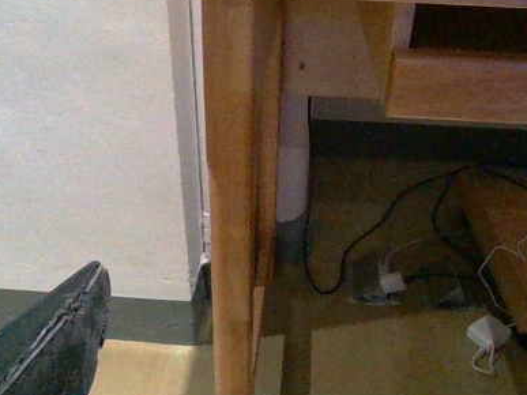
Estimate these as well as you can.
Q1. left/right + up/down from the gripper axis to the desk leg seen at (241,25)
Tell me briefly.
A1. Move 3.2 cm to the left and 3.2 cm down.

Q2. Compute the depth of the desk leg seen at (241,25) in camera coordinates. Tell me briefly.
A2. I'd say 38.2 cm.

